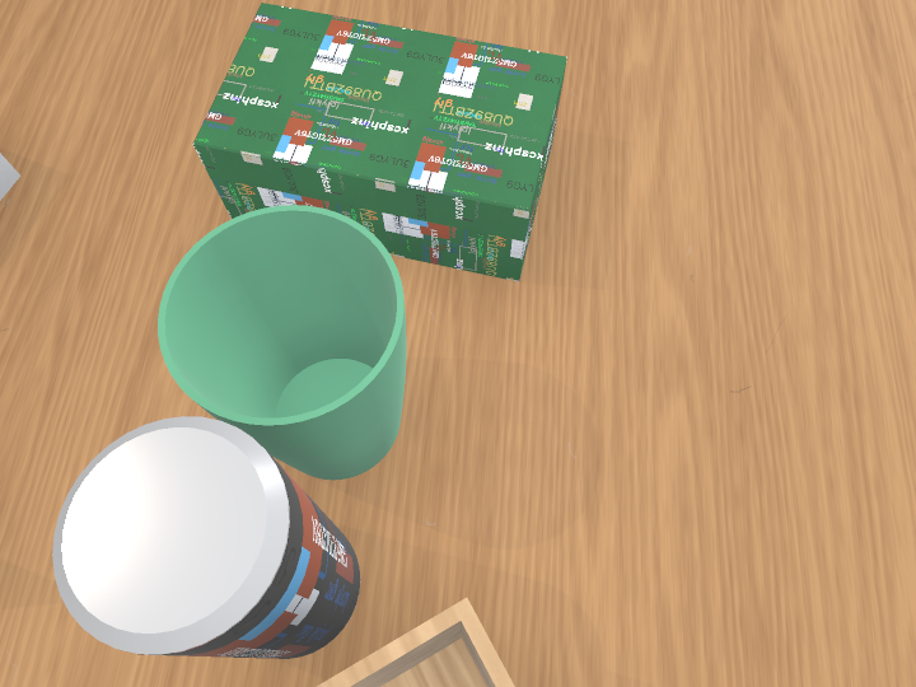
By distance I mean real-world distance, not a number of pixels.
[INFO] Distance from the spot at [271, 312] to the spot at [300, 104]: 4 inches
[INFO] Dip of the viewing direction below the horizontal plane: 66 degrees
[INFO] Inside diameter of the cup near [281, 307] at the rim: 3 inches
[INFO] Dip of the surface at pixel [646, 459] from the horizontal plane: 0 degrees
